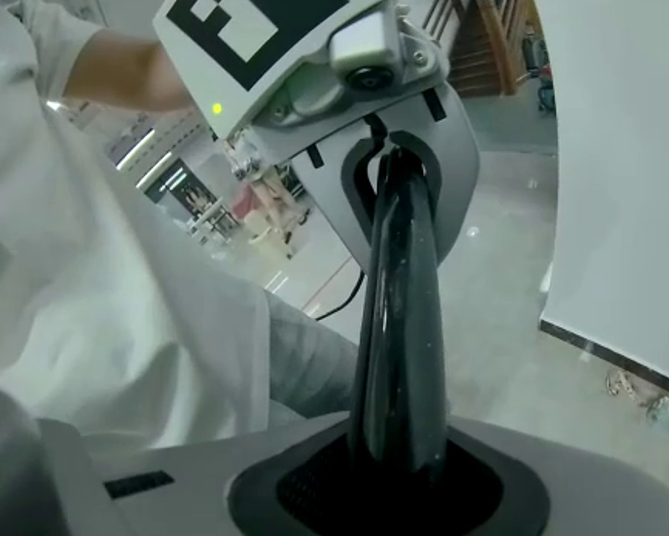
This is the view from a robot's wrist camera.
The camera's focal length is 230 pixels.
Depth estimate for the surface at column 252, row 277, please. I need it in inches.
~112.7in
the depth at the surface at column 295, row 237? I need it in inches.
~114.2in
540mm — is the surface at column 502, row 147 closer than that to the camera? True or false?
false
